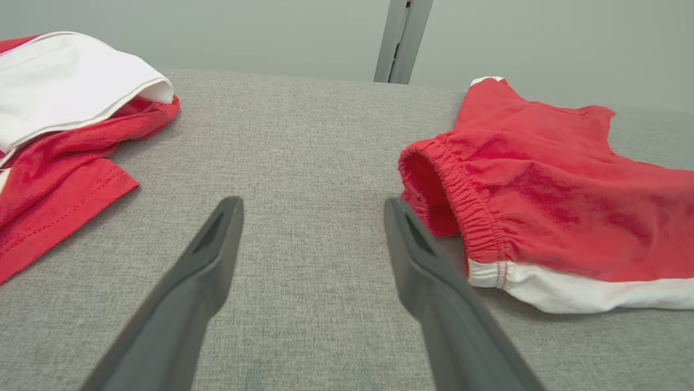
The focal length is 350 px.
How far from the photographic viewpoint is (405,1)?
25.03 inches

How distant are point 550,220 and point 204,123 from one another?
252 millimetres

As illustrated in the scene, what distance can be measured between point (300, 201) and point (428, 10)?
22.64 inches

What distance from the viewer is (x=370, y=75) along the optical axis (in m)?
0.708

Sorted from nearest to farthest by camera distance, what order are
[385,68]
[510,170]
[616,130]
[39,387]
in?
[39,387] < [510,170] < [616,130] < [385,68]

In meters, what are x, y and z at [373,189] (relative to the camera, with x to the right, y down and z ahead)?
(0.018, -0.004, 0.249)

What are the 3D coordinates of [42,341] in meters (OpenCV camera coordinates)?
(-0.136, 0.066, 0.138)

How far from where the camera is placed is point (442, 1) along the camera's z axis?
0.646m

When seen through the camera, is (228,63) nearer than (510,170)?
No

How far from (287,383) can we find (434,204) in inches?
4.95

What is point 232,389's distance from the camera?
14.4cm

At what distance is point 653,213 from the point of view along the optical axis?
217mm

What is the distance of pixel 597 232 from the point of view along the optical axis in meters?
0.215

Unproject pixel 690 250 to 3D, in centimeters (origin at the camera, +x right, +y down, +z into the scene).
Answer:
(22.0, 3.5, 24.2)

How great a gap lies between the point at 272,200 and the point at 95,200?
10.4 centimetres

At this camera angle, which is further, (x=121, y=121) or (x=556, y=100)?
(x=556, y=100)

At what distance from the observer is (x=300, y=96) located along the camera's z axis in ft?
1.148

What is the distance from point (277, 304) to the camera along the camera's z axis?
6.86 inches

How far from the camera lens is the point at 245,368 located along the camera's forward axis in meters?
0.151

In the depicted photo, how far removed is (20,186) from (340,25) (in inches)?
22.99

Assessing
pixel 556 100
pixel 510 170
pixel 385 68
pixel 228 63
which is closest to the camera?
pixel 510 170

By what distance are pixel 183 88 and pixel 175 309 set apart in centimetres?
32.1
